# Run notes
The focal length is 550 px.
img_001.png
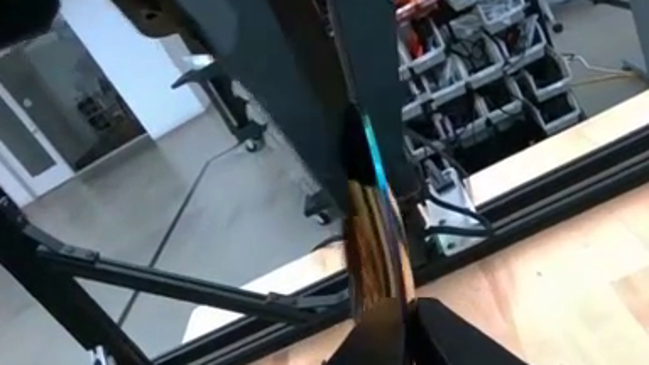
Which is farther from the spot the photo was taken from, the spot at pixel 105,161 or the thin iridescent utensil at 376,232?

spot at pixel 105,161

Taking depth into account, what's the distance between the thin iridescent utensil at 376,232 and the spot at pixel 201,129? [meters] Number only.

5.54

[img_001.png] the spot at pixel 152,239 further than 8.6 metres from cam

No

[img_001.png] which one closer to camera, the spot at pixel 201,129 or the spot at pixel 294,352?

spot at pixel 294,352

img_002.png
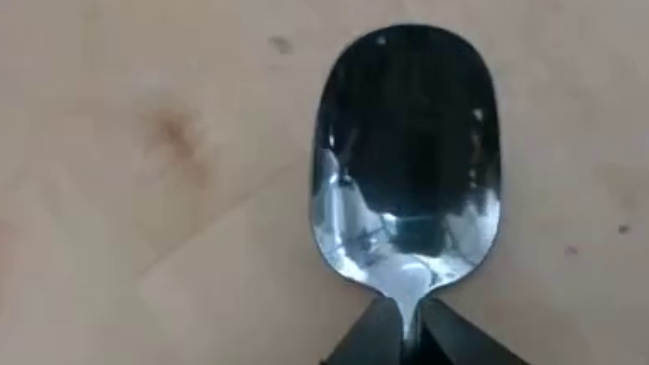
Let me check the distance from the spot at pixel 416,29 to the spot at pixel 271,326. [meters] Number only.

0.07

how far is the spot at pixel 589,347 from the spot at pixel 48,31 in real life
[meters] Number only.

0.14

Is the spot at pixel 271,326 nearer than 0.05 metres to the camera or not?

No

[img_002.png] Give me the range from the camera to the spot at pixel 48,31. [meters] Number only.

0.14

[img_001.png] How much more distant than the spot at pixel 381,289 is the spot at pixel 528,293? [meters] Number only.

0.39

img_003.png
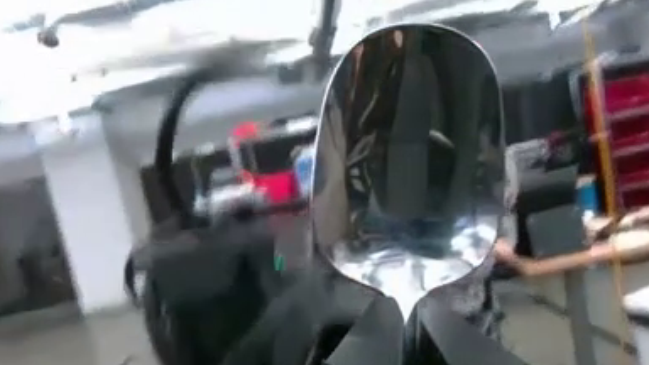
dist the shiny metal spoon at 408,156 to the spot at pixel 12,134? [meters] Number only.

6.02

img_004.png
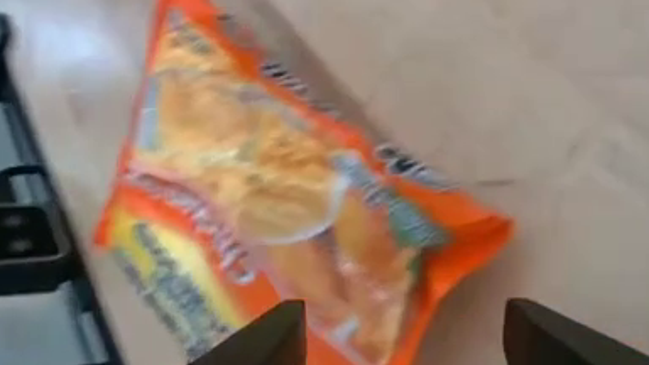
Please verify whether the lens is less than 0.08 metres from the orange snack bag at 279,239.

No

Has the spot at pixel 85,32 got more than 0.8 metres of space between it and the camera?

No

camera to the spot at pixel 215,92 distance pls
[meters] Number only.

0.17

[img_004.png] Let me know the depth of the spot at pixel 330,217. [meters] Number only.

0.14

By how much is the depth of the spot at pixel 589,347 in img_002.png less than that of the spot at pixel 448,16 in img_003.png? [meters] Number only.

4.80

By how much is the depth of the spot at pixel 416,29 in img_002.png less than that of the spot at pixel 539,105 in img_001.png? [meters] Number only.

2.03

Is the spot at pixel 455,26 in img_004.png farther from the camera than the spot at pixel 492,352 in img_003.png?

Yes

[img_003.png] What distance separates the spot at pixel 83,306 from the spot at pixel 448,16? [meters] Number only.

4.41

